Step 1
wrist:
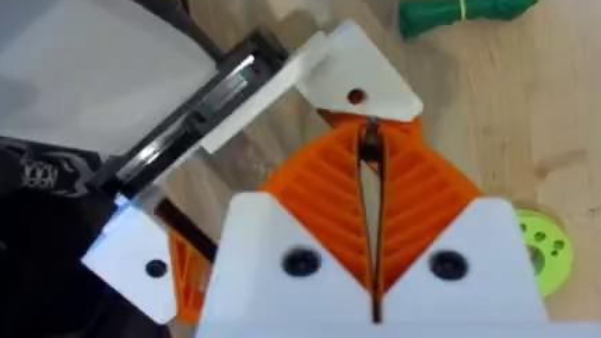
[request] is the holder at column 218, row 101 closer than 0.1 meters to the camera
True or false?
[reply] False.
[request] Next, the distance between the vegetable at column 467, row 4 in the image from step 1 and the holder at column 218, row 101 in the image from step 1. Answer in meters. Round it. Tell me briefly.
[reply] Roughly 0.22 meters in a straight line.
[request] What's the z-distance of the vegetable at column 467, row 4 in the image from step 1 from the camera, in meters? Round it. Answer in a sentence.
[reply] I'd say 0.35 meters.
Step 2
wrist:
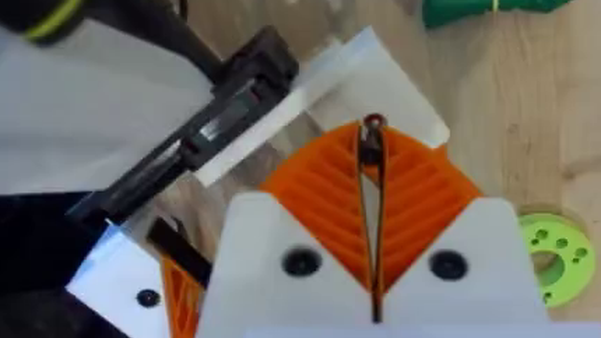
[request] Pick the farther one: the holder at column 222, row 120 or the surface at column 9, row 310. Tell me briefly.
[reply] Probably the surface at column 9, row 310.
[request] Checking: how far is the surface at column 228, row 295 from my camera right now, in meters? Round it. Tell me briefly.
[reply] Estimated at 0.12 meters.
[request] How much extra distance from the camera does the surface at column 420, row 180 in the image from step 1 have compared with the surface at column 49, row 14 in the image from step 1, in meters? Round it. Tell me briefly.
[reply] About 0.03 meters further away.
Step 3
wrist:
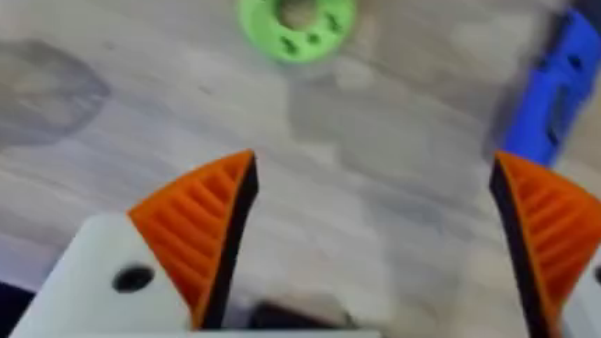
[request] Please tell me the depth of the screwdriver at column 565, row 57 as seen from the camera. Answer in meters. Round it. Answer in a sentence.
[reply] The screwdriver at column 565, row 57 sits about 0.38 meters away.
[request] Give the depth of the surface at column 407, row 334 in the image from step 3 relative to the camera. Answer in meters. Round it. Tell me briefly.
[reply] Somewhere near 0.52 meters.
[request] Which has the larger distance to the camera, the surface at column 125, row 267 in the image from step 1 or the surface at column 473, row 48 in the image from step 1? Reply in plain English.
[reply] The surface at column 473, row 48 in the image from step 1, I'd say.
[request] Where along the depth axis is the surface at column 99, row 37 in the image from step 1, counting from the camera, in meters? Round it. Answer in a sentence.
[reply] The camera is 0.15 meters from the surface at column 99, row 37 in the image from step 1.
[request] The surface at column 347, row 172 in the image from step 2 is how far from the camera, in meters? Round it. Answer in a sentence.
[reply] It's about 0.15 meters away.
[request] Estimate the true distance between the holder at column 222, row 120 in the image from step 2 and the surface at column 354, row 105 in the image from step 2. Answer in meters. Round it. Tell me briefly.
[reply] Roughly 0.05 meters.
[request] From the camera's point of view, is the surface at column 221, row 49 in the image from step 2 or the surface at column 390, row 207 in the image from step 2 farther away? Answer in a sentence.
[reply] It would be the surface at column 221, row 49 in the image from step 2.
